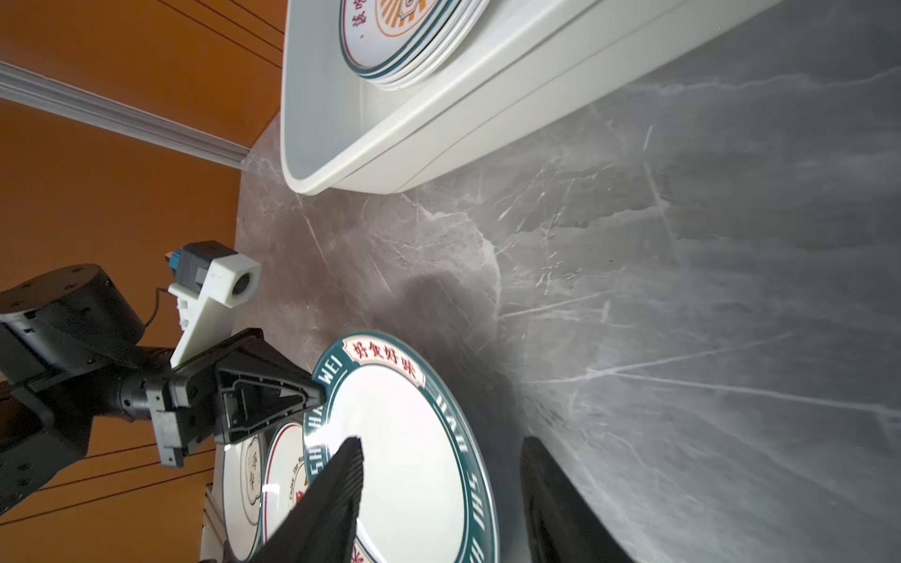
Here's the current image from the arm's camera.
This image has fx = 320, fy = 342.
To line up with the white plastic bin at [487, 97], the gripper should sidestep right.
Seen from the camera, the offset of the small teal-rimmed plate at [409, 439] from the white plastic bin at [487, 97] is 1.6 inches to the left, 7.1 inches down and 3.0 inches forward.
